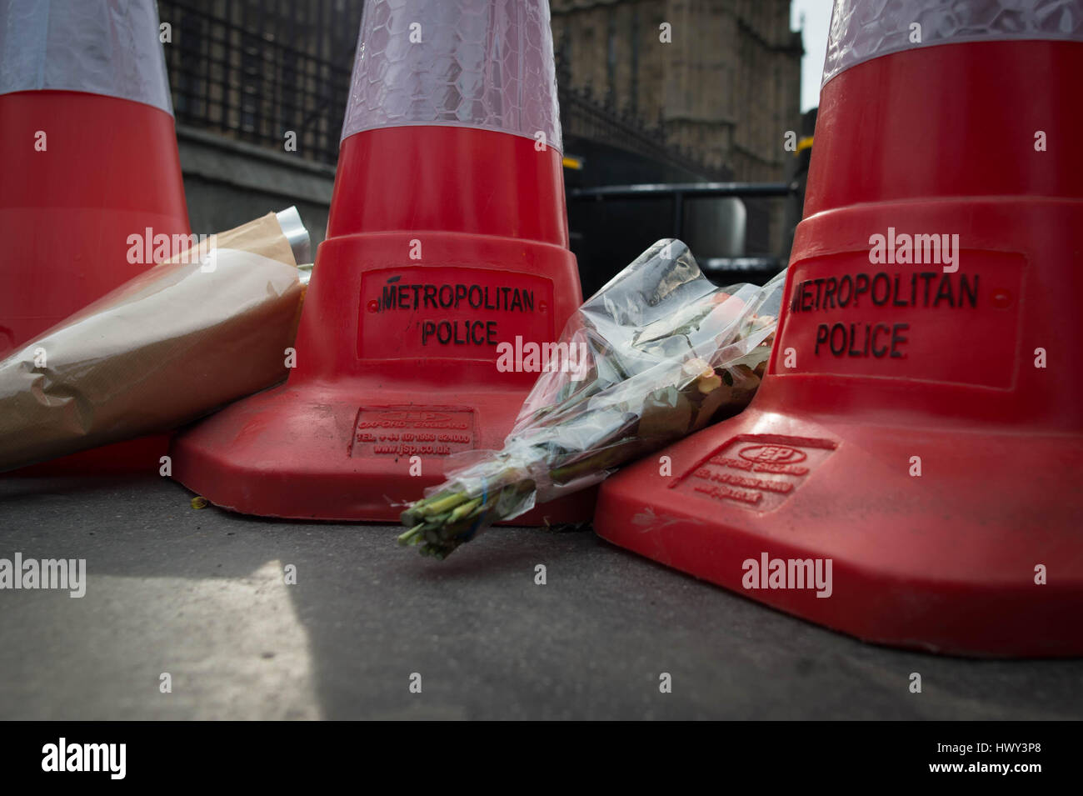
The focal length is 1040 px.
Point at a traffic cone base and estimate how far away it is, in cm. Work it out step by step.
Location: (343, 452)
Opposite edges: (172, 452), (594, 491)
Size in the image = √((594 - 172)² + (491 - 452)²) = 424 px
True size ≈ 37.6 cm
Depth = focal length · true size / size in the image = 1040 · 37.6 / 424 = 92.2 cm
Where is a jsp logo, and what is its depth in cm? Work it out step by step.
Location: (771, 454)
Opposite edges: (739, 453), (805, 455)
Size in the image = √((805 - 739)² + (455 - 453)²) = 66 px
True size ≈ 5.1 cm
Depth = focal length · true size / size in the image = 1040 · 5.1 / 66 = 80.4 cm
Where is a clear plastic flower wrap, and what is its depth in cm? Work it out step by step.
Location: (610, 393)
Opposite edges: (401, 543), (782, 273)
Size in the image = √((782 - 401)² + (543 - 273)²) = 467 px
True size ≈ 41.3 cm
Depth = focal length · true size / size in the image = 1040 · 41.3 / 467 = 92.0 cm
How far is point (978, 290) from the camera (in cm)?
75.2
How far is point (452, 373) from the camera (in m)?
1.003
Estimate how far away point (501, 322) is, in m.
1.026
